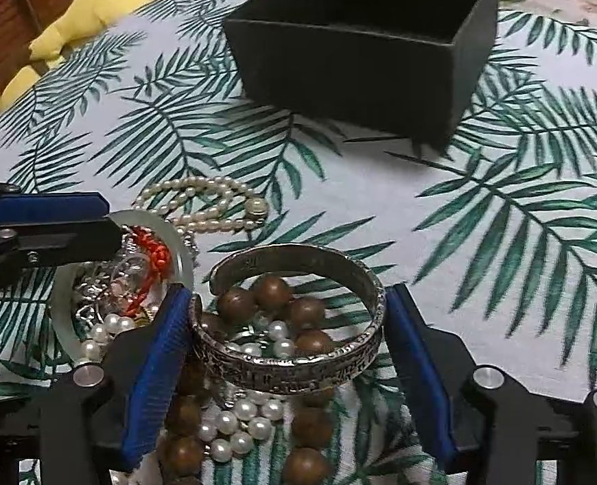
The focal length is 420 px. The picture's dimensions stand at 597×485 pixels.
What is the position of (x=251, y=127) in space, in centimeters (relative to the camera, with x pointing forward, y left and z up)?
(23.2, 2.7, 6.5)

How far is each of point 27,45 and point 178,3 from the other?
1.296 feet

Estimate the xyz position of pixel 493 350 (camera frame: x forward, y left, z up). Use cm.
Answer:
(13.4, -6.8, -3.9)

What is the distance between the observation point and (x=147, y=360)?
0.288ft

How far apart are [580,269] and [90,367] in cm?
16.8

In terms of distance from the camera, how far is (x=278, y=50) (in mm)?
198

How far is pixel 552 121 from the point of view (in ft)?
0.625

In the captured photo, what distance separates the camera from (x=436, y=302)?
15.0cm

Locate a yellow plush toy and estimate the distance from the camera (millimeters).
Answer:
(69, 22), 593 millimeters

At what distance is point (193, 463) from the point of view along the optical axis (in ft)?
0.386

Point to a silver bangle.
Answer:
(294, 366)

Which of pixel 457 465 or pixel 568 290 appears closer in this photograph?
pixel 457 465

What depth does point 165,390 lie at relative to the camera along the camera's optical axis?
0.298 ft

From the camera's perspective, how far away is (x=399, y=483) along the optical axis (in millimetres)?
115

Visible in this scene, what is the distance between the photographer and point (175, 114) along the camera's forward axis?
257 mm

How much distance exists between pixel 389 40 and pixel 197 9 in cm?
29.9

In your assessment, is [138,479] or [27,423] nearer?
[27,423]

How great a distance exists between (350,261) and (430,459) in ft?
0.233

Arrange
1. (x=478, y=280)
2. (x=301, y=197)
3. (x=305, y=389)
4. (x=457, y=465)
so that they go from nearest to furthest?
(x=457, y=465) → (x=305, y=389) → (x=478, y=280) → (x=301, y=197)
